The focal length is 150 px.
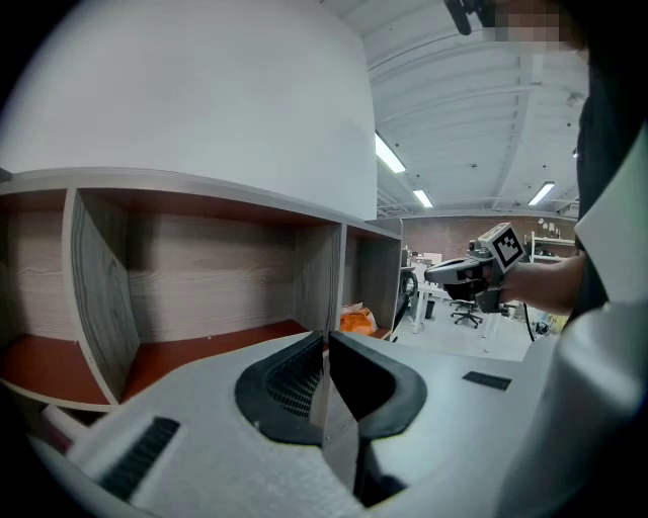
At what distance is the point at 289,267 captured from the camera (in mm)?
322

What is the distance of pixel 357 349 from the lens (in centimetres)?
7.7

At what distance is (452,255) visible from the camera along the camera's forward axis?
12.371ft

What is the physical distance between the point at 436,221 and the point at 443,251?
955 mm

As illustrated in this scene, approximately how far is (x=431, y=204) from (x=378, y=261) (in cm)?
407.4

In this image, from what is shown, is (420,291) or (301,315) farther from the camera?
(420,291)

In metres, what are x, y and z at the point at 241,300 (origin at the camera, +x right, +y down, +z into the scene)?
(-0.150, 0.083, 0.256)

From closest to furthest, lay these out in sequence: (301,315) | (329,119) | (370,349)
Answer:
(370,349) < (301,315) < (329,119)

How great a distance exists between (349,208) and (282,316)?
343mm

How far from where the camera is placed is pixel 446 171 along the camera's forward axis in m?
2.34

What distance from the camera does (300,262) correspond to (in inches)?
12.12

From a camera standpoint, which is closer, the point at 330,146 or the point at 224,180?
the point at 224,180

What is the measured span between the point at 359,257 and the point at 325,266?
0.886 feet

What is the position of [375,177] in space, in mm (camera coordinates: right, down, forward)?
(201, -304, 538)

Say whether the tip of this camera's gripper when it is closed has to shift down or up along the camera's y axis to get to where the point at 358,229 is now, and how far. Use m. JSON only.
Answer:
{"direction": "up", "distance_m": 0.103}

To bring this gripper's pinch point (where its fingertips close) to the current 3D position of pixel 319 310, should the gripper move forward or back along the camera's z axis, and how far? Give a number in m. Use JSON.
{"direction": "forward", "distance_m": 0.152}

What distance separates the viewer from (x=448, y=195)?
329.4cm

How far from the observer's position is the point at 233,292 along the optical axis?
0.809 ft

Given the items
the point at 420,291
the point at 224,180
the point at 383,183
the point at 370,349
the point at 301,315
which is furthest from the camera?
the point at 383,183

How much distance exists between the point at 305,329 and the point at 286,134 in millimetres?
416

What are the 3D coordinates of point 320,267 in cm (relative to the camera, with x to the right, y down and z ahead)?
(-0.4, 2.0, 26.1)

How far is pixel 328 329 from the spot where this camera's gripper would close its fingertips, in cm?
15.2

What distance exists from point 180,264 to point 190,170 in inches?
5.85

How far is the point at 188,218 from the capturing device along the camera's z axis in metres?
0.19

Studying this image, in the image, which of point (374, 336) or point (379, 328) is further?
point (379, 328)

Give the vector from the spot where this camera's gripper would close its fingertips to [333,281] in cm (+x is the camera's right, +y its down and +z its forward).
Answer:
(0.9, -1.3, 12.9)

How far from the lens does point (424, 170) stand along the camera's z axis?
250.9 centimetres
